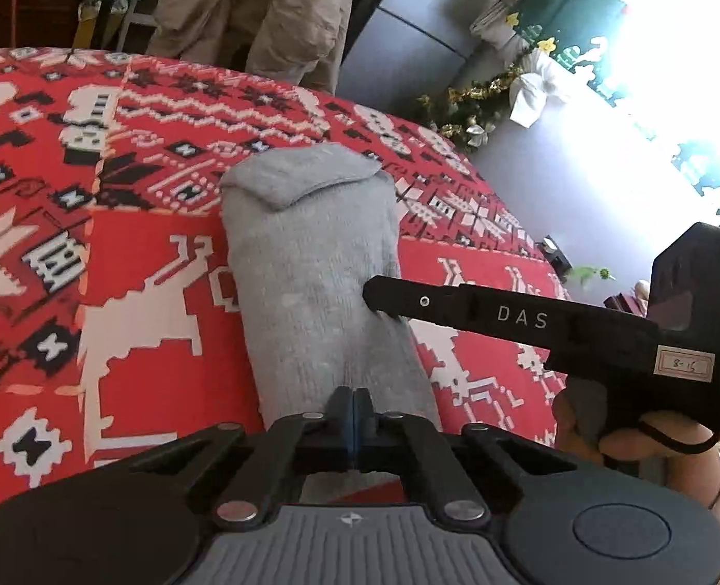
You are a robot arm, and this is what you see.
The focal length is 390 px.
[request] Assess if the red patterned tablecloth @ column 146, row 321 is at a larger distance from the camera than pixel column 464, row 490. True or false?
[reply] true
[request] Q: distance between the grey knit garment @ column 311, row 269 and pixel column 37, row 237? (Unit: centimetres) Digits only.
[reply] 15.9
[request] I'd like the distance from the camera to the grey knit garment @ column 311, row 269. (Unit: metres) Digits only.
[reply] 0.188
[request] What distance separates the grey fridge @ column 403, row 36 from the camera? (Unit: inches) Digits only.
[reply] 50.5
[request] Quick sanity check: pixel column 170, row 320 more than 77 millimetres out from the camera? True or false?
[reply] true
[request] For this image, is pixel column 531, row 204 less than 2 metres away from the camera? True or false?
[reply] true
